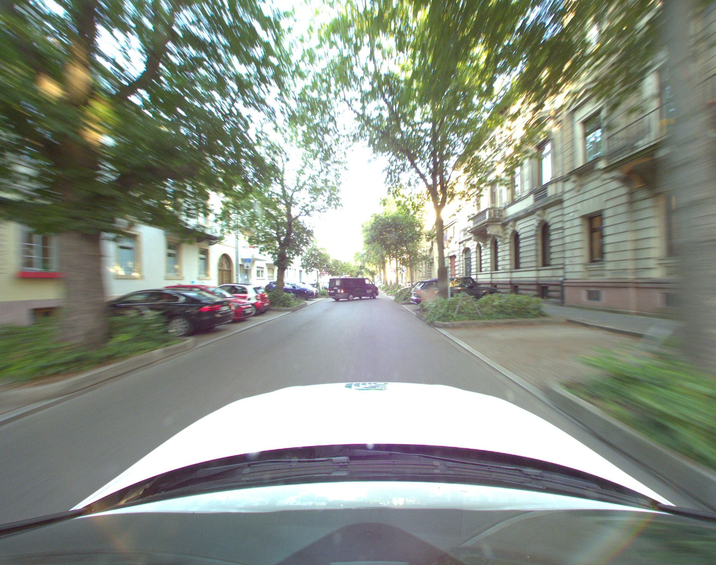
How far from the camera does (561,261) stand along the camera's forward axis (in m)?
12.1

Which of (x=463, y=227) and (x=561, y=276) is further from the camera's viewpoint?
(x=463, y=227)

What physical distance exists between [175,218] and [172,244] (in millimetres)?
10558

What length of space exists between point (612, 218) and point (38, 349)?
15.4 meters

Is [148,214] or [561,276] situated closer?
[148,214]

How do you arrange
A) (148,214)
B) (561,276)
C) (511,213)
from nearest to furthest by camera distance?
(148,214) → (561,276) → (511,213)

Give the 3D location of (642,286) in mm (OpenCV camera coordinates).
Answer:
(8825, 173, 8443)

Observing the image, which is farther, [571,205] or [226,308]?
[571,205]

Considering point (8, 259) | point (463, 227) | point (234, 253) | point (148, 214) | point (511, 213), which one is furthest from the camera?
point (463, 227)

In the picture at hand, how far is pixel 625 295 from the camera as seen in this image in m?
8.94

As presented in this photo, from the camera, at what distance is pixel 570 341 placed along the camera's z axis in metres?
6.29

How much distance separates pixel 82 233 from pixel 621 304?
14.4 metres

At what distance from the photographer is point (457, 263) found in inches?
997

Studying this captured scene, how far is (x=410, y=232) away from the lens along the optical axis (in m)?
18.8

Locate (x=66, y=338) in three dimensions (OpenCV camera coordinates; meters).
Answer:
(-5.07, 0.97, 4.59)

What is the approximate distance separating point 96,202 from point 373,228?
604 inches

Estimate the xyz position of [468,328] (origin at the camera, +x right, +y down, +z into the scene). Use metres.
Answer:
(3.30, 1.48, 8.36)

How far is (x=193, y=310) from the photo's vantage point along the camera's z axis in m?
7.91

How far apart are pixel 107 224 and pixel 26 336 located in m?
2.62

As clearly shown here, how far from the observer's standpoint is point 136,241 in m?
5.65

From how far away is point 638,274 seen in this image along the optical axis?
8.62m

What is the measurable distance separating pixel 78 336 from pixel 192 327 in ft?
10.6

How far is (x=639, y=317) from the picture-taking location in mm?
8159
